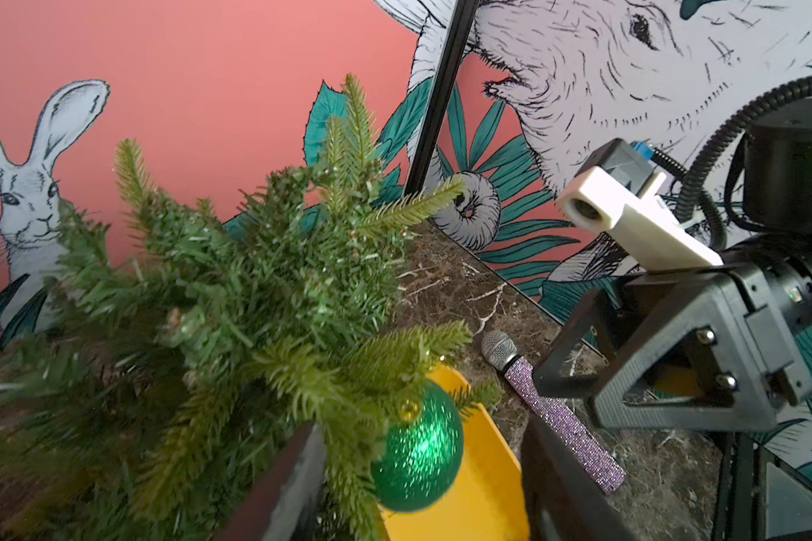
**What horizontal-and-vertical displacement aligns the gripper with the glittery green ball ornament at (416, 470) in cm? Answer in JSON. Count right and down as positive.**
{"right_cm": -0.2, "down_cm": 8.4}

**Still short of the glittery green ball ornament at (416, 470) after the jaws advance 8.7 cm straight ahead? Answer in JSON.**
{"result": false}

